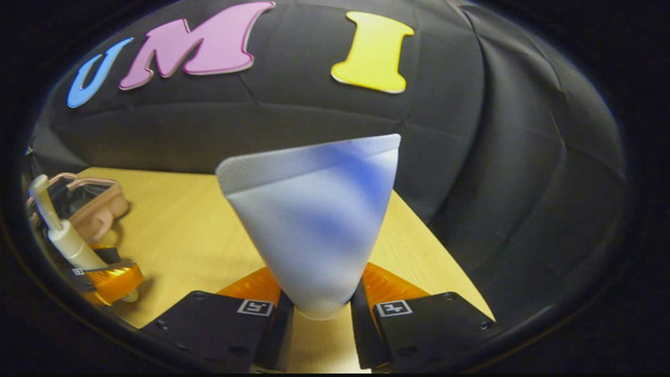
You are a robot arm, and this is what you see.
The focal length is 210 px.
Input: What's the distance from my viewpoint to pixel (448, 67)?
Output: Roughly 36.3 centimetres.
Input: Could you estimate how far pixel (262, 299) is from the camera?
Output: Roughly 8.1 centimetres.
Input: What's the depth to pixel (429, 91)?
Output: Roughly 38.9 centimetres.
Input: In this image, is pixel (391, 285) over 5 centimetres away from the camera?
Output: Yes.
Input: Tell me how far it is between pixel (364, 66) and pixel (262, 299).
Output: Roughly 44.2 centimetres.
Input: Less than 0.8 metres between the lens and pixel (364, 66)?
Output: Yes.
